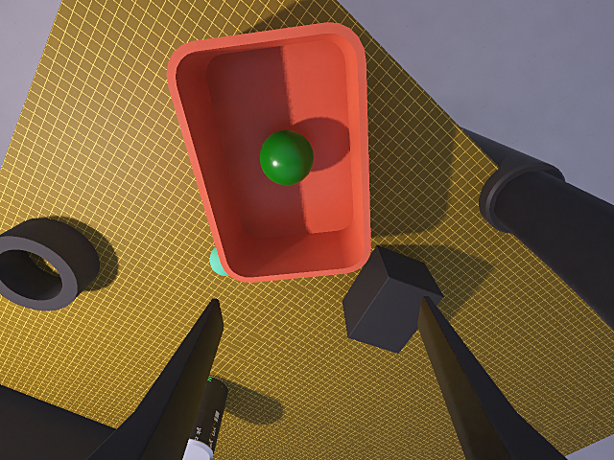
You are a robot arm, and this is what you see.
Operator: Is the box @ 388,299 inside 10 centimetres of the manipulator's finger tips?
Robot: No.
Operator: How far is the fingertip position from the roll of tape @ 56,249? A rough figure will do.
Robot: 38 centimetres.
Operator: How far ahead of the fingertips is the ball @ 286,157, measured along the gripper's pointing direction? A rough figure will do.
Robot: 20 centimetres.
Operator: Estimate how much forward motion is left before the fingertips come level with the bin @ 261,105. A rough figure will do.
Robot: 25 centimetres.
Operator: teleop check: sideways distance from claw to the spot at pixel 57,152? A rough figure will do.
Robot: 30 centimetres to the left.
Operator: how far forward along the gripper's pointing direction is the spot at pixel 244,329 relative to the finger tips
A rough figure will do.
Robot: 26 centimetres.
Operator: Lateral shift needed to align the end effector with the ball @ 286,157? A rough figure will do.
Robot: 3 centimetres to the left.
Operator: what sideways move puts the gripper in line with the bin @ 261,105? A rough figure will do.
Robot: 6 centimetres to the left.
